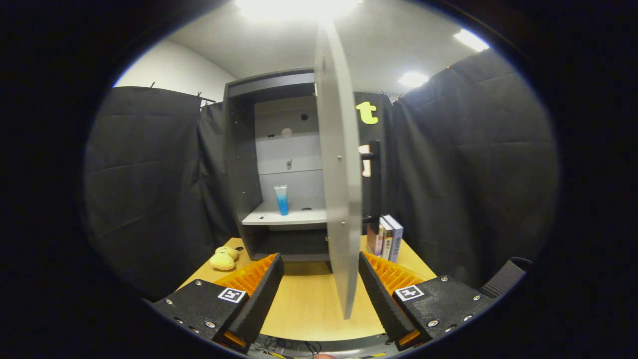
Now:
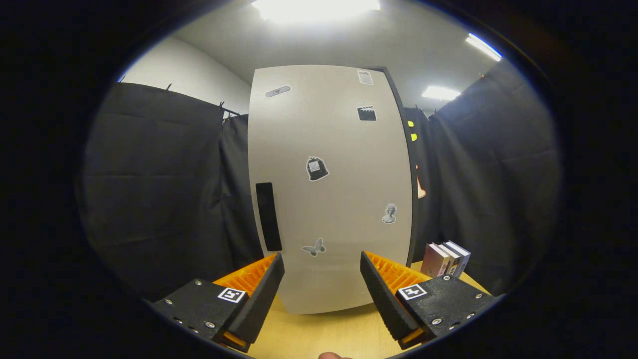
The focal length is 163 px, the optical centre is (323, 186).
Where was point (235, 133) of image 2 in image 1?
[211, 119]
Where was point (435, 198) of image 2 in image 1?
[391, 179]
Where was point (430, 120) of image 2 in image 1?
[394, 106]
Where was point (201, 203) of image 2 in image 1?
[183, 183]
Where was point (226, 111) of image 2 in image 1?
[203, 100]
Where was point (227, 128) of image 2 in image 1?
[204, 115]
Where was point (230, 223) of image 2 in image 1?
[208, 199]
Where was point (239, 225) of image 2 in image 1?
[214, 200]
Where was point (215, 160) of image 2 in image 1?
[194, 145]
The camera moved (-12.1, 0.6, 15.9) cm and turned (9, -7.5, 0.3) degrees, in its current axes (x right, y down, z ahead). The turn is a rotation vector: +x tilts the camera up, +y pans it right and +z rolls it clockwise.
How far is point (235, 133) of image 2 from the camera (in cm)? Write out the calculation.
In image 1: (211, 119)
Lens distortion: too large to triangulate
Estimated depth ≈ 102.9 cm
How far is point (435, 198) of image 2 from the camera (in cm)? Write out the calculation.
In image 1: (391, 179)
Lens distortion: too large to triangulate
Estimated depth ≈ 102.6 cm
